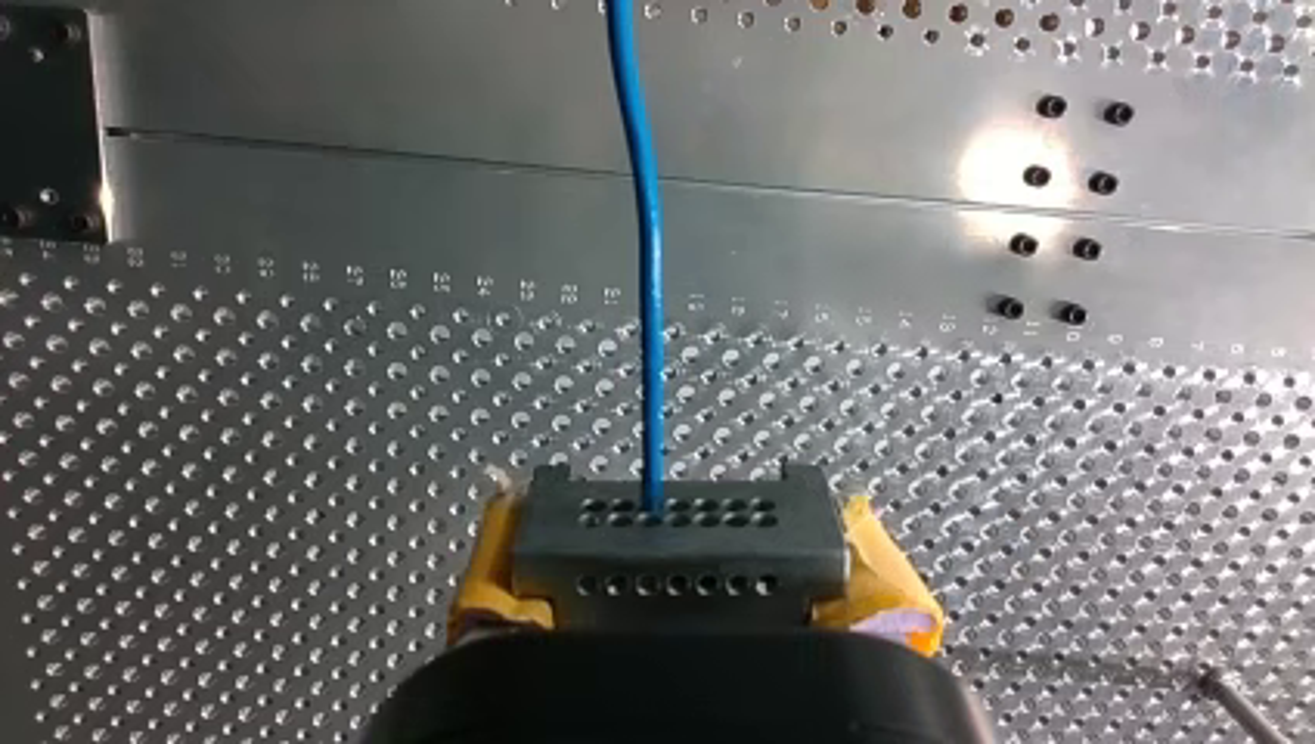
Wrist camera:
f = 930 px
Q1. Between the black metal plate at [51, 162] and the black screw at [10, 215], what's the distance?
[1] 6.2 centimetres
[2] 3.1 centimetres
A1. 2

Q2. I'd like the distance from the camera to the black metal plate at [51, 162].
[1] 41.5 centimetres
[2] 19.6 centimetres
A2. 1

